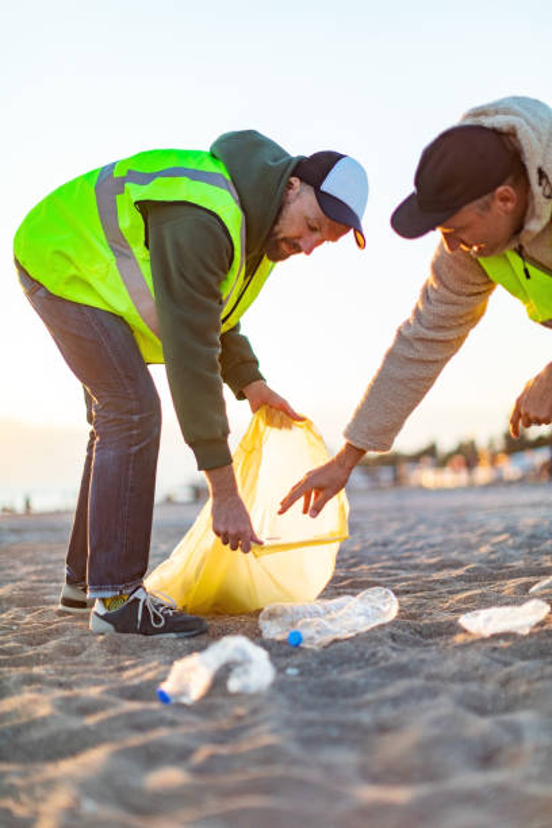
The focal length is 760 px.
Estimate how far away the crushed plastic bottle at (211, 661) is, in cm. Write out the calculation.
Opposite edges: (156, 690), (275, 670)
Actual size ≈ 26.4 cm
Size in the image = √((275 - 156)² + (690 - 670)²) = 121 px
Distance = focal length · actual size / size in the image = 760 · 26.4 / 121 = 165.8 cm
